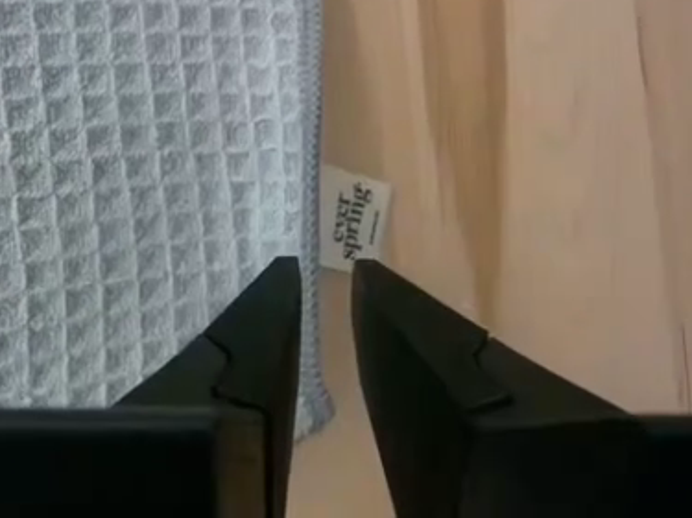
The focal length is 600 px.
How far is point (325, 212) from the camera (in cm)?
14.6
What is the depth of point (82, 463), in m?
0.034
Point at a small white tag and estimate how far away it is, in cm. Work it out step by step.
Pixel: (353, 207)
Endpoints: (340, 270), (357, 176)
Size in pixels = sqrt((357 - 340)**2 + (270 - 176)**2) = 96 px
Actual size ~ 2.4 cm
Distance from the camera = focal length * actual size / size in pixels = 600 * 2.4 / 96 = 15.0 cm
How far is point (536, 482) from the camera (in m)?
0.047
